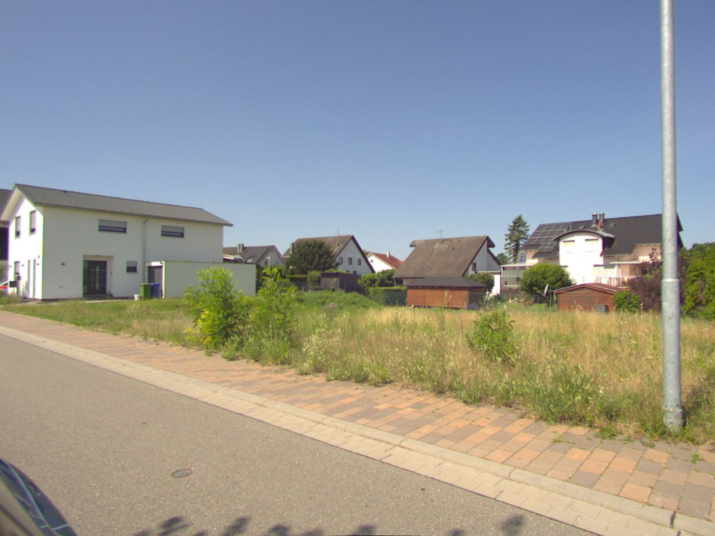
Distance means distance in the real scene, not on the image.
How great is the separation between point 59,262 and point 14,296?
10.7 ft

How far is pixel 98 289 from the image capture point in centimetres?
3060

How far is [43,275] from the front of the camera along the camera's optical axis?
27.6 meters

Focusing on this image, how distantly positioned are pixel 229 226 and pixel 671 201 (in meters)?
35.0

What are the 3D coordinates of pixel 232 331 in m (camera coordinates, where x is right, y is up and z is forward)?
(-2.49, -1.24, 9.10)

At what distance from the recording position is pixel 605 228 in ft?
169

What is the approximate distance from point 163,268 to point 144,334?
1959 cm

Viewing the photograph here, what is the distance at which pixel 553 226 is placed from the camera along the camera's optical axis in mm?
57733

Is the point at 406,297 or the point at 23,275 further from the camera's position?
the point at 406,297

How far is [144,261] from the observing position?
31801 millimetres

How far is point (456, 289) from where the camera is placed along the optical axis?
37.9 metres

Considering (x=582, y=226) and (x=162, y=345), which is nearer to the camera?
(x=162, y=345)

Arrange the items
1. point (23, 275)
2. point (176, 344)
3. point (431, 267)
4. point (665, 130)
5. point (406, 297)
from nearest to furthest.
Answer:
1. point (665, 130)
2. point (176, 344)
3. point (23, 275)
4. point (406, 297)
5. point (431, 267)

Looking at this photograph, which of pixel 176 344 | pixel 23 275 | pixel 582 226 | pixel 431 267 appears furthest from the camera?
pixel 431 267

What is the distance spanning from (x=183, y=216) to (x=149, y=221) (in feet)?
10.7

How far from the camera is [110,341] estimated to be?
36.1 ft

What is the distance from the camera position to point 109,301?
1184 inches

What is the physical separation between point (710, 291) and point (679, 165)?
92.0ft

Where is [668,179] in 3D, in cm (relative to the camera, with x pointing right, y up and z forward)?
(274, 76, 379)

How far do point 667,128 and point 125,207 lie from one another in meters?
35.3

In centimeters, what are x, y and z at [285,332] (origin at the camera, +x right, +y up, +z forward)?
(-125, -112, 794)

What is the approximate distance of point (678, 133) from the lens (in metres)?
3.81
